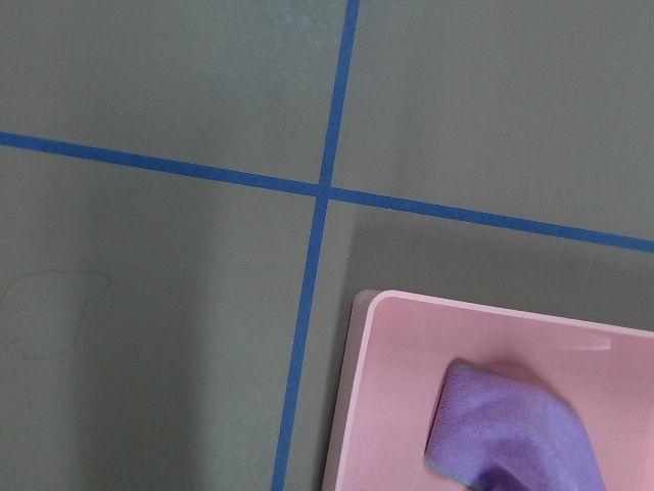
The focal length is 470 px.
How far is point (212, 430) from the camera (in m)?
0.377
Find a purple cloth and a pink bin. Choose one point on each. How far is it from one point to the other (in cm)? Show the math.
Purple cloth: at (505, 435), depth ≈ 36.4 cm
Pink bin: at (405, 337), depth ≈ 39.3 cm
Difference in the image plane ≈ 10.1 cm
Depth difference = 39.3 − 36.4 = 2.9 cm
Total distance = √(difference in the image plane² + depth difference²) = √(10.1² + 2.9²) = 10.5 cm
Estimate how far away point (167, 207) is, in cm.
37.1
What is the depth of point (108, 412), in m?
0.368
